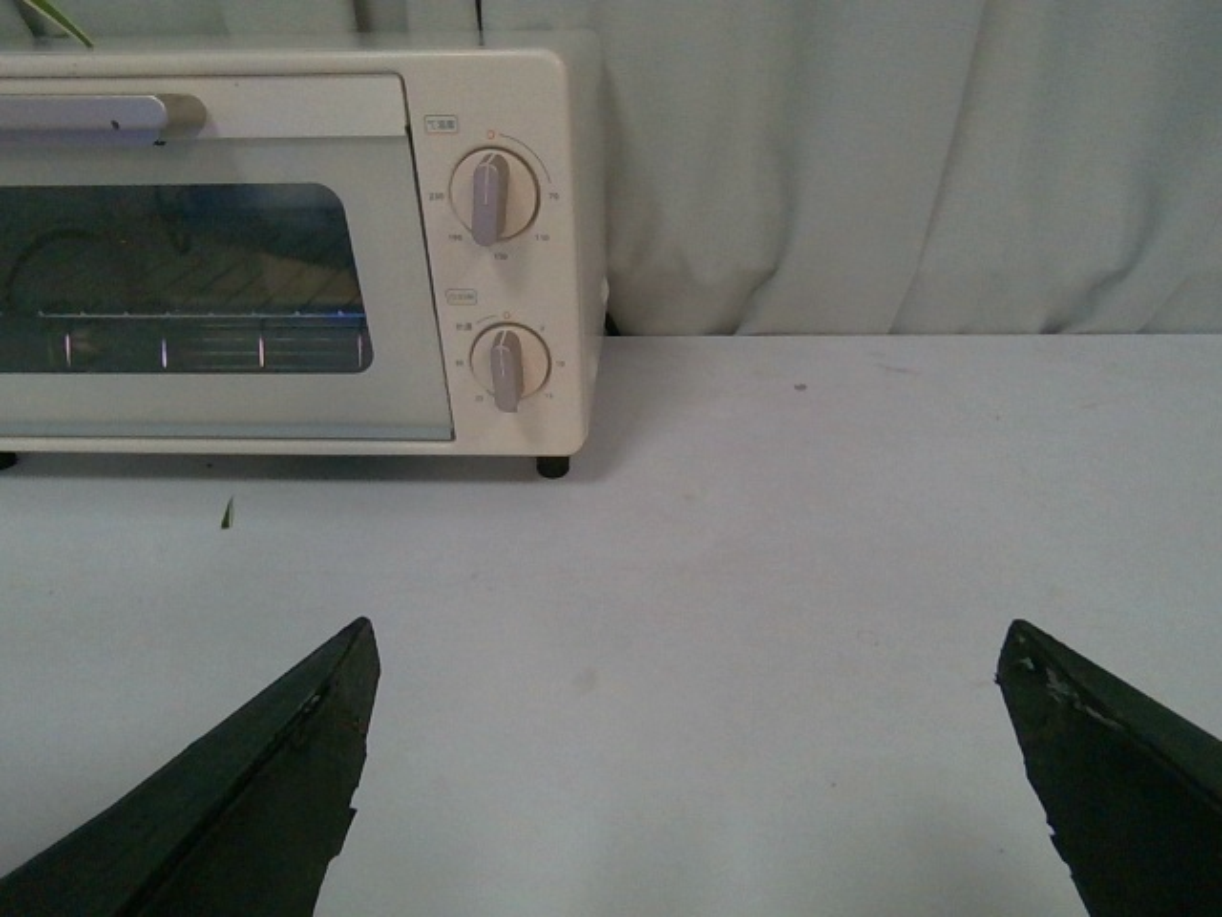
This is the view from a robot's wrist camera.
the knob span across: 36 millimeters
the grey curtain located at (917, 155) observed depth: 496 millimeters
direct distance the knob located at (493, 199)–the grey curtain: 329 millimeters
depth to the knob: 303 millimeters
